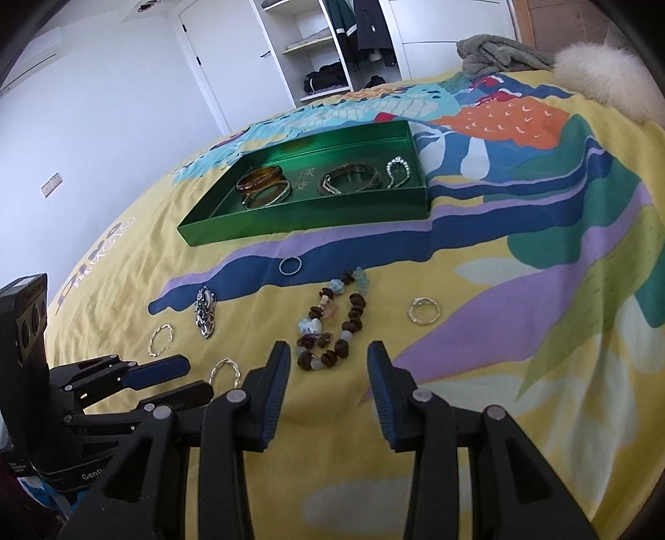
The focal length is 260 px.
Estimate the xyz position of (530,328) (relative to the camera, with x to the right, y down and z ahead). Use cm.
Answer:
(12.0, 2.9, 11.5)

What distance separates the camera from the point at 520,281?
135 millimetres

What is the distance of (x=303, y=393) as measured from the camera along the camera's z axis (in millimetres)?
142

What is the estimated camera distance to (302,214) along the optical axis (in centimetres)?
24.0

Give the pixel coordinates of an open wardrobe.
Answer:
(333, 50)

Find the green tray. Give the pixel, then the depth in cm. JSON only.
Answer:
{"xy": [312, 220], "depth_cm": 24.3}

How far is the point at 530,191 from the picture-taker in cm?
17.3

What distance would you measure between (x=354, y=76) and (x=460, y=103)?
4.003ft

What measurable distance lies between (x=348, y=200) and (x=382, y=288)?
3.50 inches

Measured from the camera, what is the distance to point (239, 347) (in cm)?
18.2

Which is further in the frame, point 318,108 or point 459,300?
point 318,108

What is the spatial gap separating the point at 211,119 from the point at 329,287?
2755 millimetres

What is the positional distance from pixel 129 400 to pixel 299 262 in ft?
0.745

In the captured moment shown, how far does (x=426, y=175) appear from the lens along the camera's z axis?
235 mm

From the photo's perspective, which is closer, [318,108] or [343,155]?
[343,155]

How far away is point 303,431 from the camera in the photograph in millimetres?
124

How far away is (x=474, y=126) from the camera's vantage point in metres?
0.290

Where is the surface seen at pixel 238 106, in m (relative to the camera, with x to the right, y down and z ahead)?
(-0.877, -1.678, 1.935)

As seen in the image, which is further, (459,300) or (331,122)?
(331,122)
